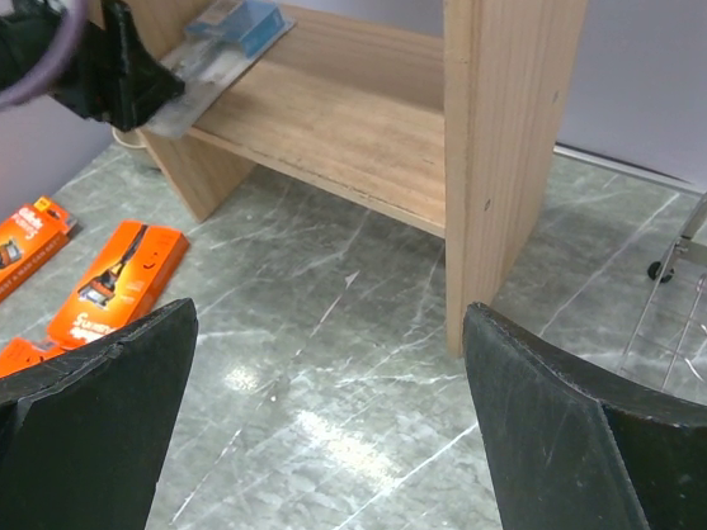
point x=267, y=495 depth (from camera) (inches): 18.7
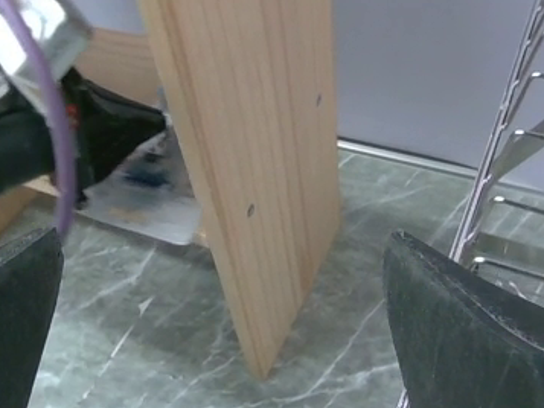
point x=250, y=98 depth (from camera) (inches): 15.0
